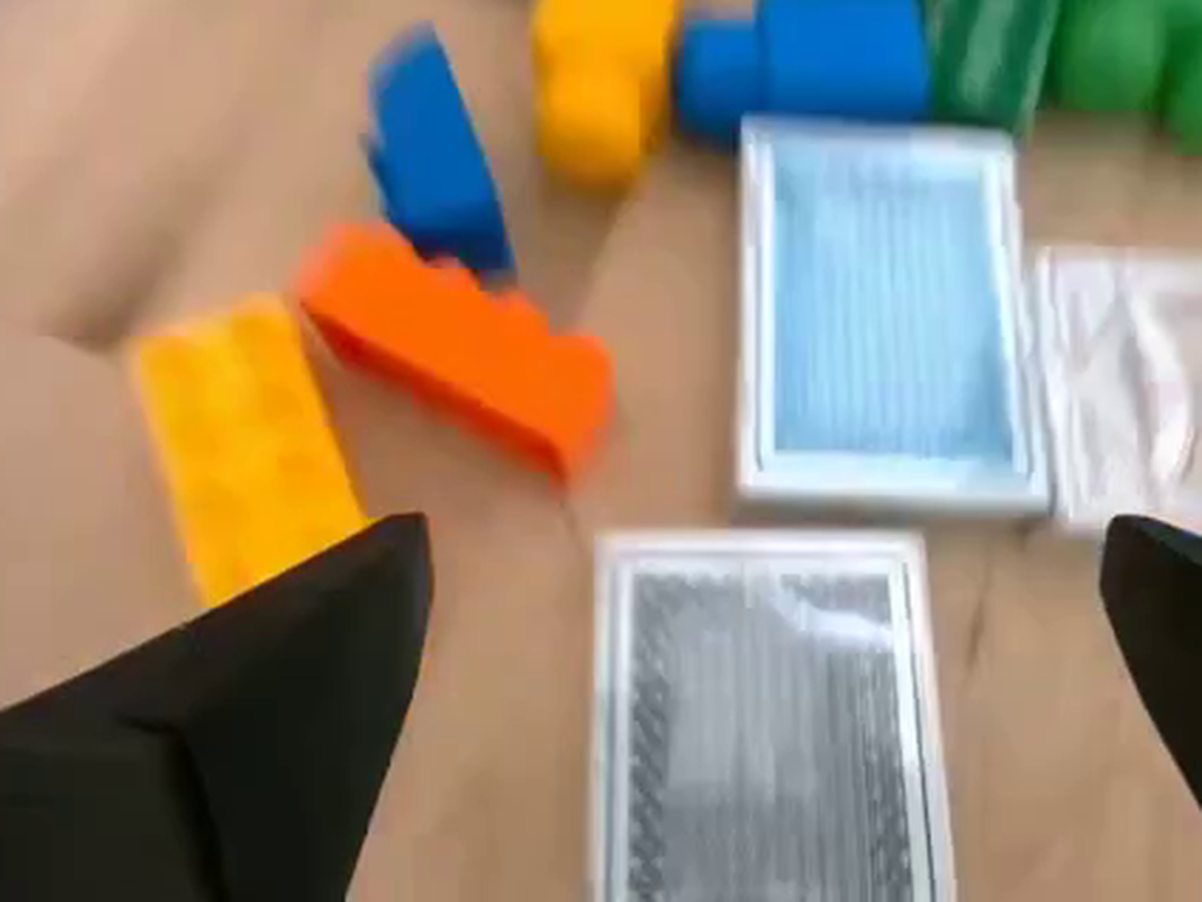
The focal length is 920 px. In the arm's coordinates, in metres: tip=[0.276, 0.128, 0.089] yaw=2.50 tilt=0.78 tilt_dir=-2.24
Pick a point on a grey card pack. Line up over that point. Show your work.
Grey card pack: at (762, 708)
Spot straight below the gripper: (727, 663)
Gap right in the image ≈ 0.007 m
Gap up in the image ≈ -0.010 m
Image right, in the arm's axes = (cos(yaw), sin(yaw)) = (cos(2.50), sin(2.50)) = (-0.801, 0.598)
Image up, in the arm's axes = (-sin(yaw), cos(yaw)) = (-0.598, -0.801)
Move = gap right × image right + gap up × image up = 0.007 × (-0.801, 0.598) + (-0.010) × (-0.598, -0.801) = (0.000, 0.012) m
Target = tip + move = (0.276, 0.128) + (0.000, 0.012) = (0.276, 0.140) m
Distance to move = √(0.000² + 0.012²) = 0.012 m
Lined up before the move (within 0.02 m)? 0.012 < 0.02, so yes
